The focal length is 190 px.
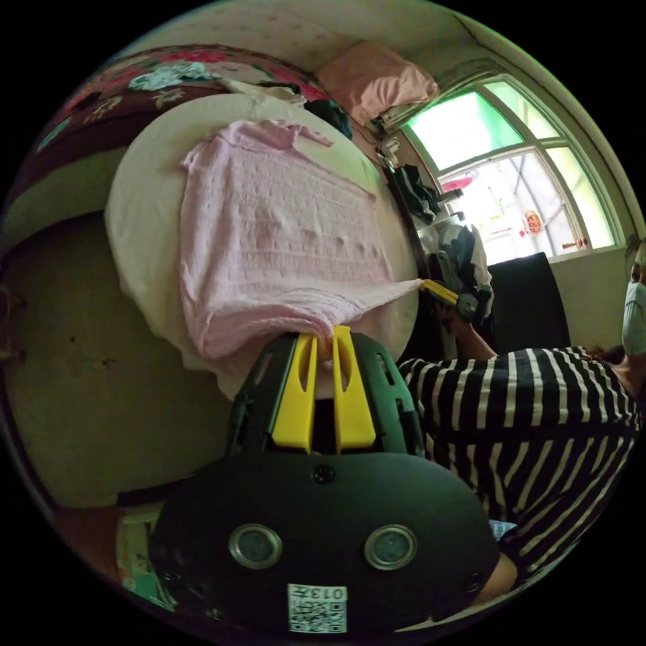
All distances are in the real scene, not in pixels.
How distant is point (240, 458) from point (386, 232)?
0.766 m

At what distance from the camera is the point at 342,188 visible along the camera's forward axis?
1.626ft

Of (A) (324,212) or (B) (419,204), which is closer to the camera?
(A) (324,212)

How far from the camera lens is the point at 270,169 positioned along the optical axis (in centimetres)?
32.3

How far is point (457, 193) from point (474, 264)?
0.887 meters

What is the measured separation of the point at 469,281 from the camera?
2.152 ft

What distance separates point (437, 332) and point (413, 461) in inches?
35.71

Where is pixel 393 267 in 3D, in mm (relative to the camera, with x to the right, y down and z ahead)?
(240, -218, 621)

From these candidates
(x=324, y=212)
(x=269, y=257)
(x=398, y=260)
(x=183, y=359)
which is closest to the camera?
(x=183, y=359)

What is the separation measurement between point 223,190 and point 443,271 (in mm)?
849

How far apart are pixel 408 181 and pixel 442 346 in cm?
82.8

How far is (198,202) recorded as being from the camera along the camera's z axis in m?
0.219

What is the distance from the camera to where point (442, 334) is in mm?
791

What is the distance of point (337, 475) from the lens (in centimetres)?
4.6

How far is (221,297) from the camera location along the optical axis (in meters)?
0.239

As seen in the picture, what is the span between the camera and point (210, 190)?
23.1 centimetres

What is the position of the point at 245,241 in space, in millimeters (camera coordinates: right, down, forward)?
(-128, -141, 271)

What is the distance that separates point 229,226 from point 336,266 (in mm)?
230

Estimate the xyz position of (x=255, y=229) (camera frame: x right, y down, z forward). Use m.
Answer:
(-0.120, -0.171, 0.285)

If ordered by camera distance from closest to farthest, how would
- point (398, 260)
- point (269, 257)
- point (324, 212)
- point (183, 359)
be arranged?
1. point (183, 359)
2. point (269, 257)
3. point (324, 212)
4. point (398, 260)

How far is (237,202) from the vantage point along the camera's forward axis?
0.266m

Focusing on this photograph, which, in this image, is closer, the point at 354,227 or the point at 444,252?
the point at 354,227
